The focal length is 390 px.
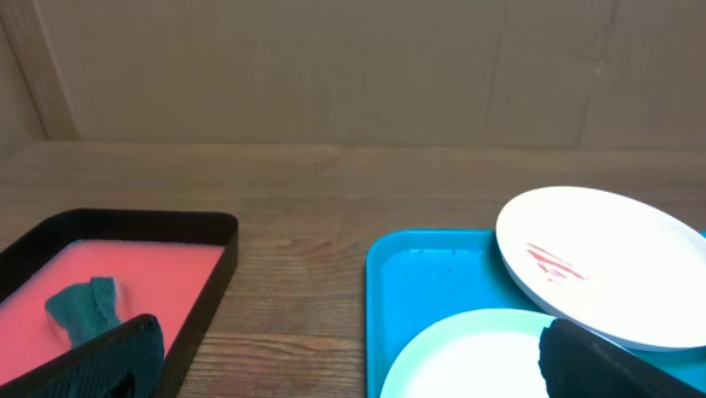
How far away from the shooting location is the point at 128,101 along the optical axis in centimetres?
61.8

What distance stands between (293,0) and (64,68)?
378 millimetres

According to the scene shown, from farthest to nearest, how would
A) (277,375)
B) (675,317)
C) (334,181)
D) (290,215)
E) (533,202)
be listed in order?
(334,181) > (290,215) > (533,202) > (675,317) > (277,375)

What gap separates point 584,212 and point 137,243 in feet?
1.467

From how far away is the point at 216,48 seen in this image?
568 millimetres

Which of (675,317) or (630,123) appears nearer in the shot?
(675,317)

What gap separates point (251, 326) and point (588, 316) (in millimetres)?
262

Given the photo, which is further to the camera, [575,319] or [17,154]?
[17,154]

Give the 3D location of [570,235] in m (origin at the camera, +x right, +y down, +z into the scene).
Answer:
(0.212, 0.036, 0.380)

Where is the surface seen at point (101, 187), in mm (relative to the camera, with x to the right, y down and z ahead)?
(-326, -15, 504)

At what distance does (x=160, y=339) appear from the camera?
0.095 m

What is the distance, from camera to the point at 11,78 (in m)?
0.602

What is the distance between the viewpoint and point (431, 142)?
0.619 m

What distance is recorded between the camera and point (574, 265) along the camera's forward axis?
1.134ft

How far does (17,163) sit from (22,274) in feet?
1.090

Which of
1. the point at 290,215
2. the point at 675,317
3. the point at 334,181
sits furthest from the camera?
the point at 334,181

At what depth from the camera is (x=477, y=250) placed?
0.380 metres

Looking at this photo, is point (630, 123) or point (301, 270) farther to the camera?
point (630, 123)

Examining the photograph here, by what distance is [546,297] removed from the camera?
0.294 meters

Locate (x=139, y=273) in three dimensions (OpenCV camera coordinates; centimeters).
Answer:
(-19.2, 6.7, 34.9)

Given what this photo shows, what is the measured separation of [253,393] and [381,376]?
86 millimetres

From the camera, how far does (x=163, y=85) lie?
1.970 ft

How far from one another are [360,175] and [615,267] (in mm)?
300
